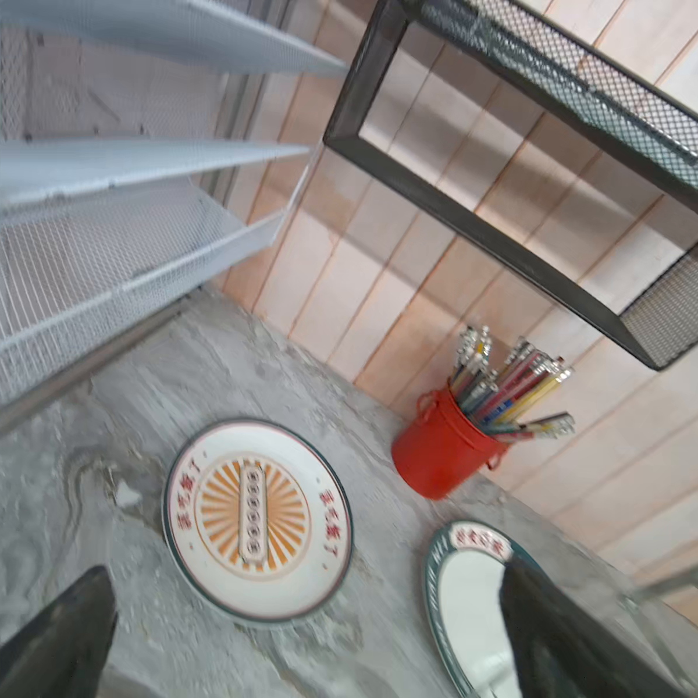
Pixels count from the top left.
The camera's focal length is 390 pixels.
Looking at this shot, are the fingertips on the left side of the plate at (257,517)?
no
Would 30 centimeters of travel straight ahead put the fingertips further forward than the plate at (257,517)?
yes
